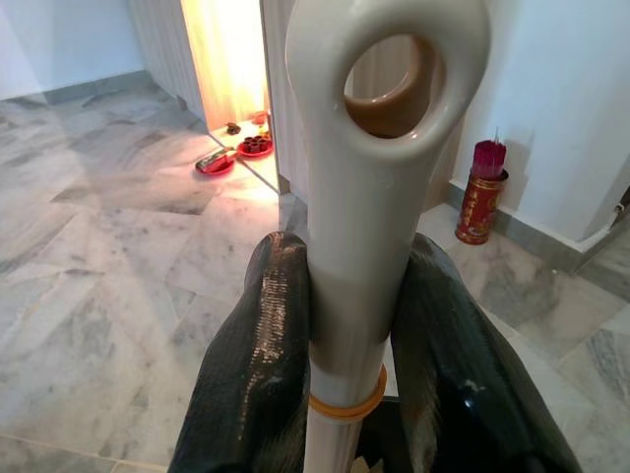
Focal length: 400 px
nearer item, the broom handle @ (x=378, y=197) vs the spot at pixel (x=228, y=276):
the broom handle @ (x=378, y=197)
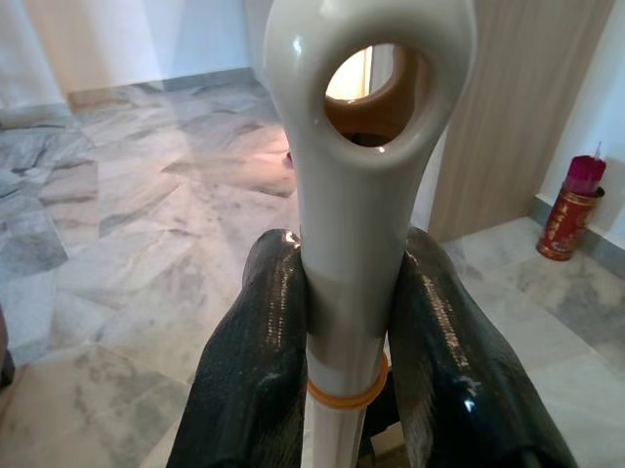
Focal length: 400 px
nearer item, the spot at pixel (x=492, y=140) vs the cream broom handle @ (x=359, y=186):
the cream broom handle @ (x=359, y=186)
